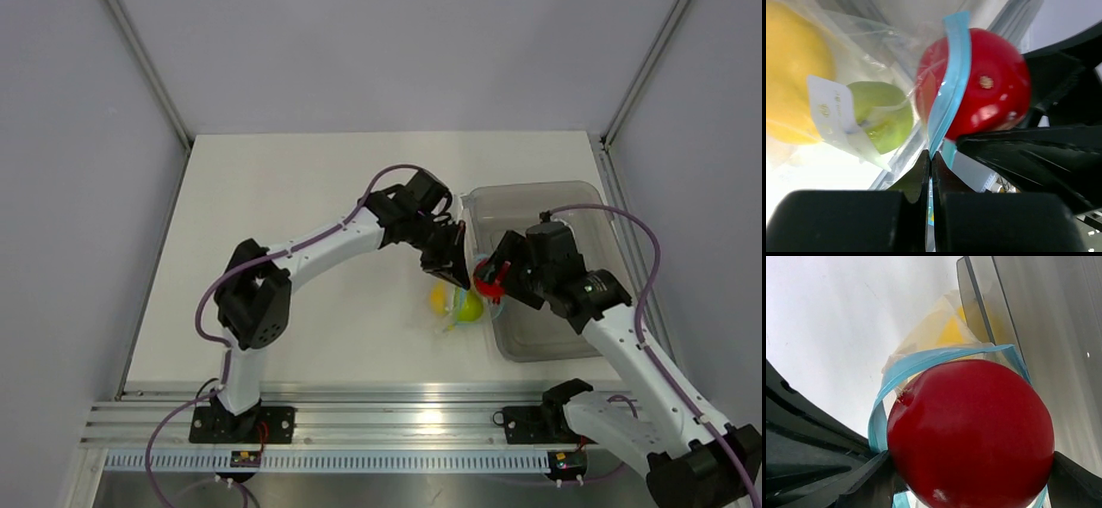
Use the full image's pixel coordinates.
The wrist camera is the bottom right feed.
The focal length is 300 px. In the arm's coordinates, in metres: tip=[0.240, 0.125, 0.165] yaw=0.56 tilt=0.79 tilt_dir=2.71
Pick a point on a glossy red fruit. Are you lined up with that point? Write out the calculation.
Glossy red fruit: pixel (969, 425)
Spot straight below the gripper: (971, 458)
Gap right in the image ≈ 0.015 m
Gap up in the image ≈ 0.025 m
Image right, in the arm's axes = (cos(yaw), sin(yaw)) = (cos(0.56), sin(0.56)) = (0.847, 0.531)
Image up, in the arm's axes = (-sin(yaw), cos(yaw)) = (-0.531, 0.847)
Move = gap right × image right + gap up × image up = 0.015 × (0.847, 0.531) + 0.025 × (-0.531, 0.847) = (-0.001, 0.029) m
Goal = tip + move = (0.240, 0.125) + (-0.001, 0.029) = (0.239, 0.154) m
Length of the move = √((-0.001)² + 0.029²) = 0.029 m
Lined up (within 0.02 m)? 0.029 ≥ 0.02, so no
